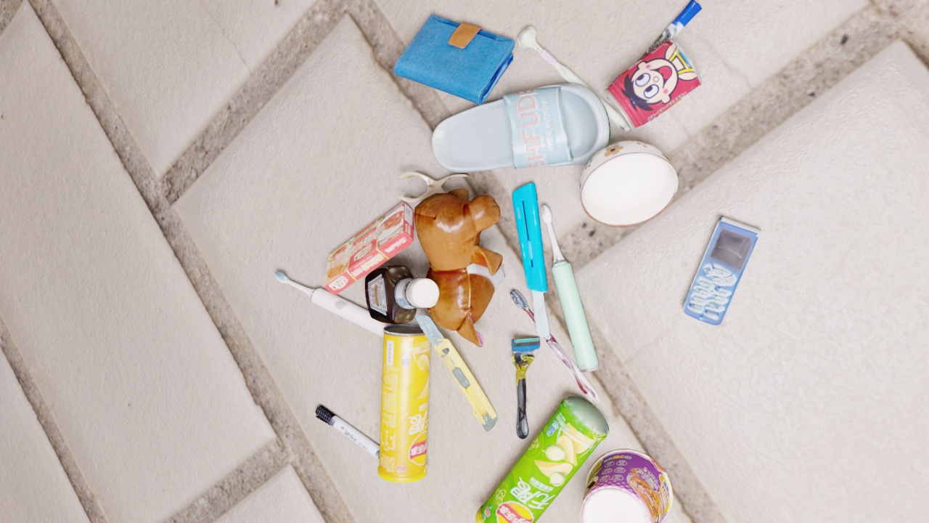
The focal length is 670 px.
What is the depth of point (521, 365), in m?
0.89
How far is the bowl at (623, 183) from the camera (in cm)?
79.9
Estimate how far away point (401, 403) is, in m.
0.91
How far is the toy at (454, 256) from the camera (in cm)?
87.6
